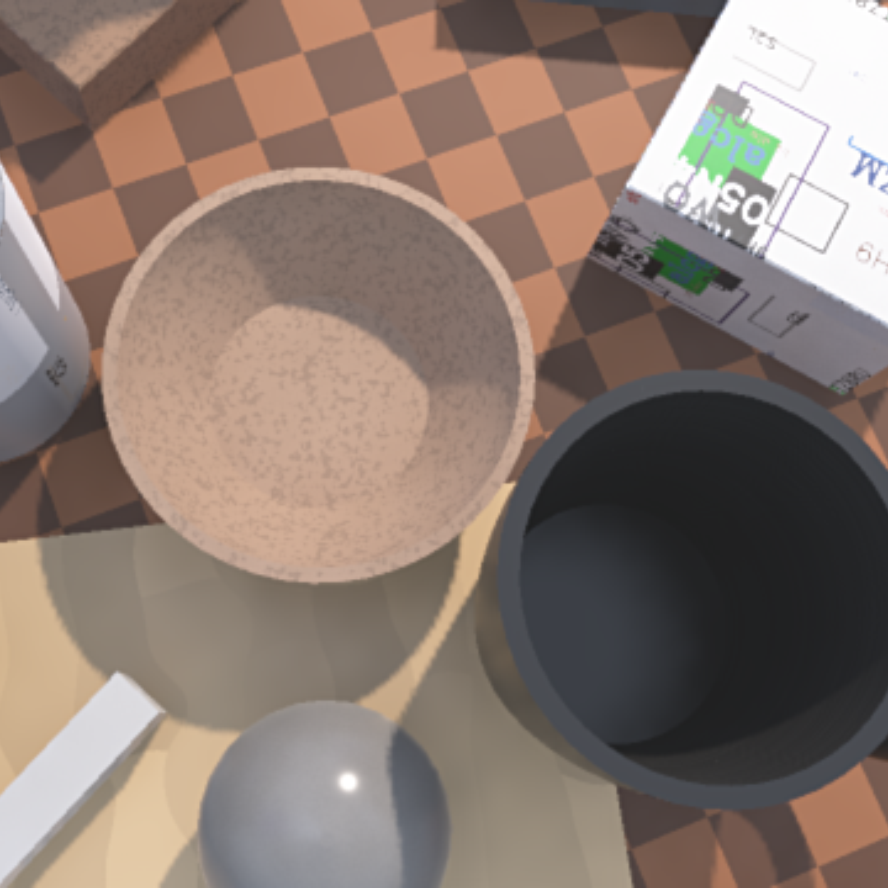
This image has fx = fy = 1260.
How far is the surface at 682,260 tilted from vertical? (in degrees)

0 degrees

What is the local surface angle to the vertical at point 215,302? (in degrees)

38 degrees

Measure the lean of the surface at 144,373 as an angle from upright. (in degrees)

31 degrees

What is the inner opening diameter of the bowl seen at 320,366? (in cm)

11.2cm

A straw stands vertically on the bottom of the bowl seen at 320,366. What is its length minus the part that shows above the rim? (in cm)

3.5cm

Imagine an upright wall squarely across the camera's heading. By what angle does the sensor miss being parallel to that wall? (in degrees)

76 degrees

